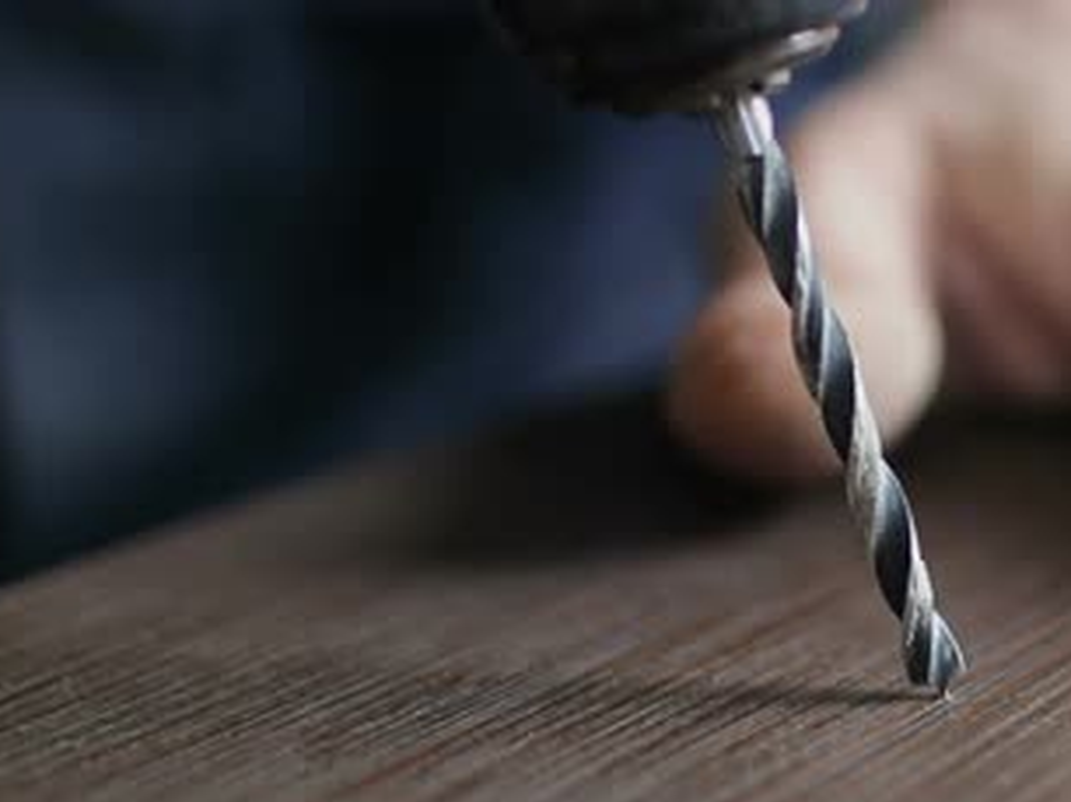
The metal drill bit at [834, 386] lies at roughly 0.28 meters from the camera.
